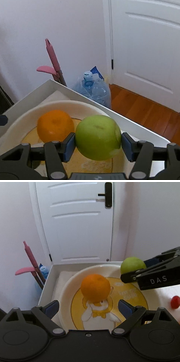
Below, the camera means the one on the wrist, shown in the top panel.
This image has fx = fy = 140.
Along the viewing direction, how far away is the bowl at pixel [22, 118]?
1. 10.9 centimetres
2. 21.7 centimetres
2. 21.7 centimetres
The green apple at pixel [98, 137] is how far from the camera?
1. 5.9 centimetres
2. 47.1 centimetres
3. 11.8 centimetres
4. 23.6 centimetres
3. 11.8 centimetres
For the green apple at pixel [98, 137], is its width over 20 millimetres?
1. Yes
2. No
1. Yes
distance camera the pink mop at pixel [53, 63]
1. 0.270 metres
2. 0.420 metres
2. 0.420 metres
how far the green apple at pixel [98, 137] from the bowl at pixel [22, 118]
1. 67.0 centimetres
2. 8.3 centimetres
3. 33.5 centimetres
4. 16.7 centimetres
4. 16.7 centimetres
